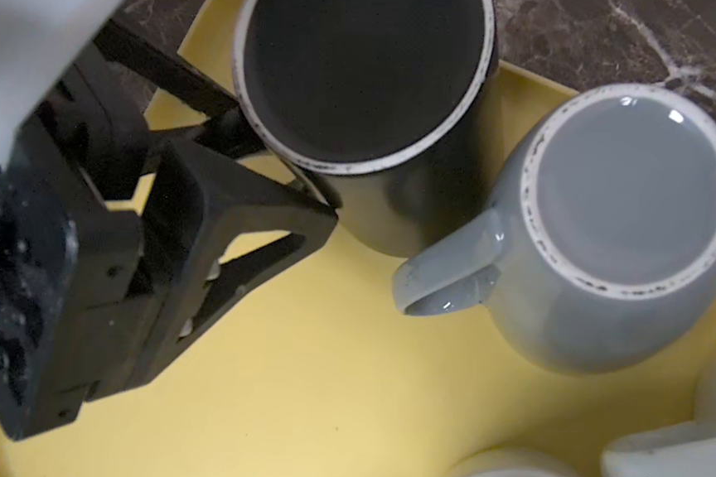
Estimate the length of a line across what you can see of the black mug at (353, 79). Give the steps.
Physical size ≈ 7.6 cm
Endpoints: (234, 70), (489, 91)
Apparent size = √((489 - 234)² + (91 - 70)²) = 256 px
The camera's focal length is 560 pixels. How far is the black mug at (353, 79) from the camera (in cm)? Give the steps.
Distance = focal length × physical size / apparent size = 560 × 7.6 / 256 = 16.6 cm
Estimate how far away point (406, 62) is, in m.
0.159
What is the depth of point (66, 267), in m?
0.103
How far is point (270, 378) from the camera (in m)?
0.248
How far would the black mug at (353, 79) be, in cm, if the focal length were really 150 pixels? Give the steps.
Distance = focal length × physical size / apparent size = 150 × 7.6 / 256 = 4.5 cm
